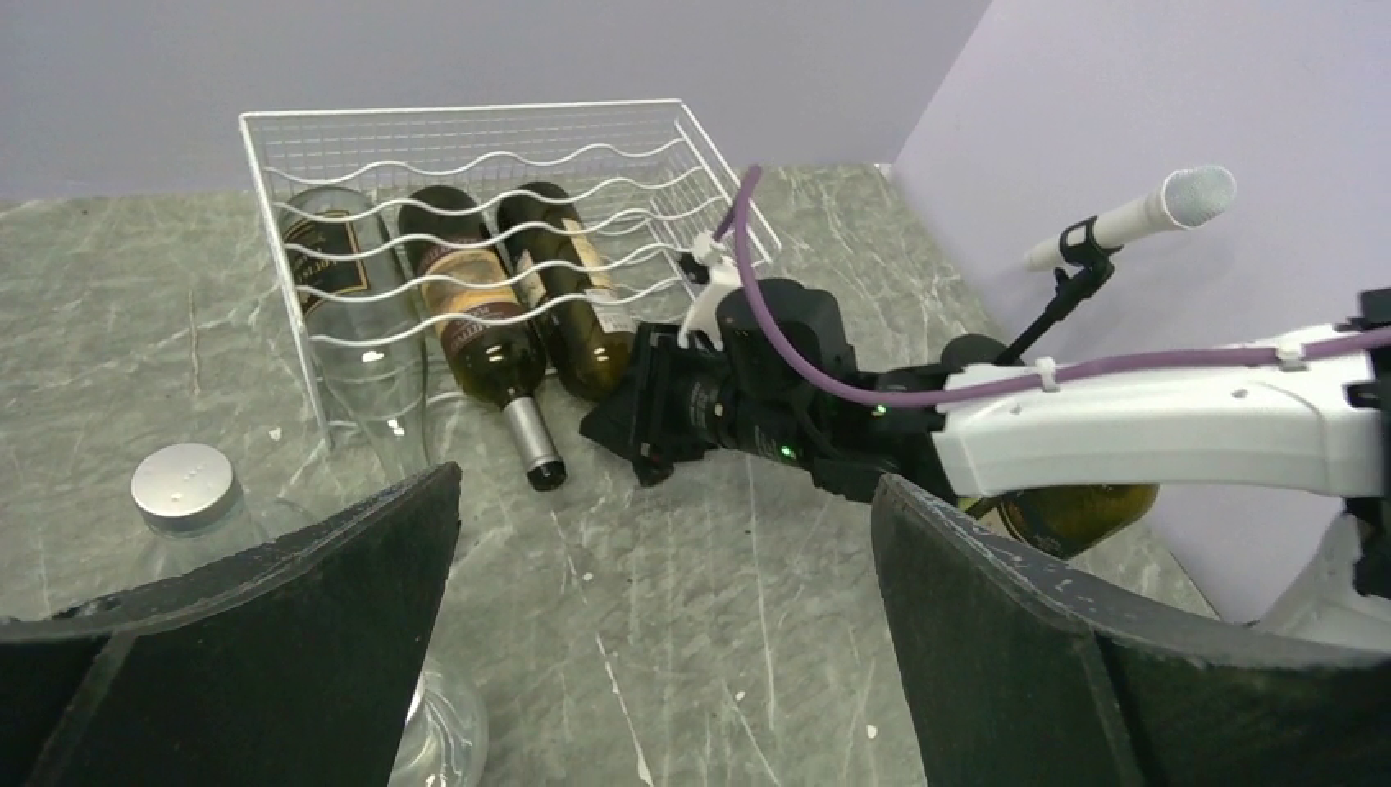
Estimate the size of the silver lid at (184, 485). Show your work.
Actual size ≈ 3.5 cm
Opposite edges: (170, 447), (201, 531)
Size in the image = sqrt((201 - 170)^2 + (531 - 447)^2) = 90 px
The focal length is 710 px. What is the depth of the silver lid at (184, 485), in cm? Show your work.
Distance = focal length * actual size / size in the image = 710 * 3.5 / 90 = 27.6 cm
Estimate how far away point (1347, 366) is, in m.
0.287
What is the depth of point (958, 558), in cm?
10.2
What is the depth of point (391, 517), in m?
0.114
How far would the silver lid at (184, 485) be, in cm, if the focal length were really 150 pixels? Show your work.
Distance = focal length * actual size / size in the image = 150 * 3.5 / 90 = 5.8 cm
